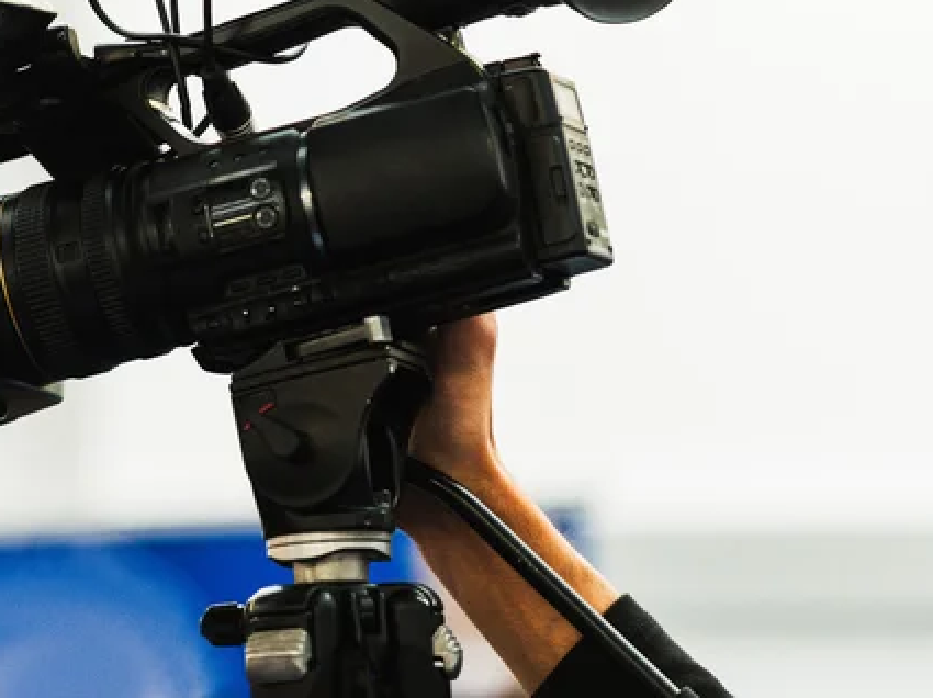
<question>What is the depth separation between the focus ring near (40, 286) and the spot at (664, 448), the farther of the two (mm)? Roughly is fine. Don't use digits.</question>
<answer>Three hundred fifty-four millimetres.</answer>
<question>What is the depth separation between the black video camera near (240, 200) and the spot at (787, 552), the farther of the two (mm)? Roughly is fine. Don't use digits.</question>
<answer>Three hundred ninety millimetres.</answer>
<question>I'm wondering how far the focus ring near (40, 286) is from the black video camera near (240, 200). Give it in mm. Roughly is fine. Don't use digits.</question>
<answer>One hundred sixteen millimetres.</answer>
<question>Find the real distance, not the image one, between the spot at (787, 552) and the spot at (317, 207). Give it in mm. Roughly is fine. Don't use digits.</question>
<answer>Five hundred thirty-six millimetres.</answer>
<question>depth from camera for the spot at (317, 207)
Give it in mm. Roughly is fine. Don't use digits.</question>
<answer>One thousand one hundred six millimetres.</answer>
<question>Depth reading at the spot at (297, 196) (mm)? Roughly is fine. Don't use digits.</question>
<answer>One thousand one hundred ten millimetres.</answer>
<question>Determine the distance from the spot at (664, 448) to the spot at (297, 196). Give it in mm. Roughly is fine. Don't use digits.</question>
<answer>Four hundred ninety-six millimetres.</answer>
